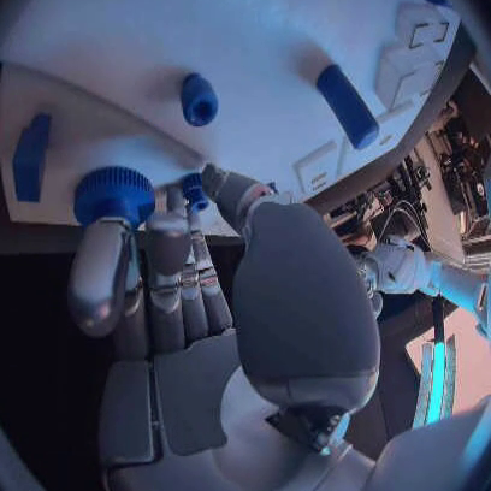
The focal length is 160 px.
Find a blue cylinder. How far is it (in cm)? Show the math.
Pixel: (199, 101)
Opposite edges: (199, 75), (199, 125)
Size in the image = 125 - 75 = 50 px
Real size: about 1.6 cm
Distance from the camera = focal length * real size / size in the image = 160 * 1.6 / 50 = 5.1 cm
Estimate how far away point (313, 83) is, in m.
0.067
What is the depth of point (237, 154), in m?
0.113
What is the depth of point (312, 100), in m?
0.079
